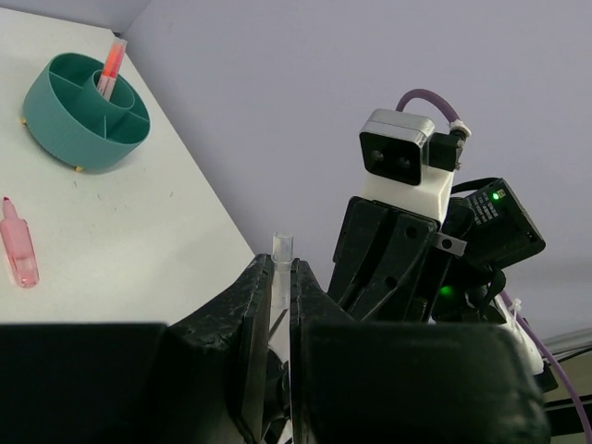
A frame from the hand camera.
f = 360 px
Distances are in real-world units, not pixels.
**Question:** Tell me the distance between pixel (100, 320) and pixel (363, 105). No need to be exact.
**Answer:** Roughly 0.56 meters

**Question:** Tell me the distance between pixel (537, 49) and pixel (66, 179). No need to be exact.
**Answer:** Roughly 0.74 meters

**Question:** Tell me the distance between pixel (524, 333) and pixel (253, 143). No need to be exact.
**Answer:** Roughly 0.59 meters

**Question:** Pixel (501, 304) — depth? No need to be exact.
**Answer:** Roughly 0.37 meters

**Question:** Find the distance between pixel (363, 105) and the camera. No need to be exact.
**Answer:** Roughly 0.69 meters

